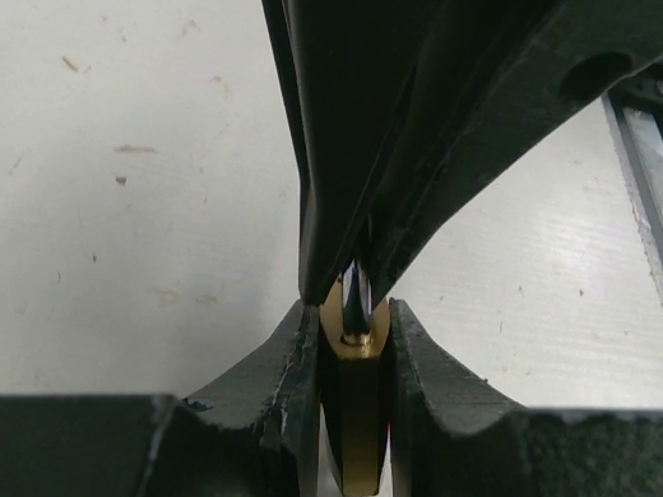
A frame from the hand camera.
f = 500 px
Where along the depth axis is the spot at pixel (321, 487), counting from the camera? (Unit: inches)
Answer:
5.7 inches.
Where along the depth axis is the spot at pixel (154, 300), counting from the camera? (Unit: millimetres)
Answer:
168 millimetres.
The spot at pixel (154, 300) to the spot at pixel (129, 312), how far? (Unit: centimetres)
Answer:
0.9 centimetres.
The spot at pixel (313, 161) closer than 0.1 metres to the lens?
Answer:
Yes.
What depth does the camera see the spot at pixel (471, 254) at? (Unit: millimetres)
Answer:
205 millimetres.
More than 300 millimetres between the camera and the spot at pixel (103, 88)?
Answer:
No.
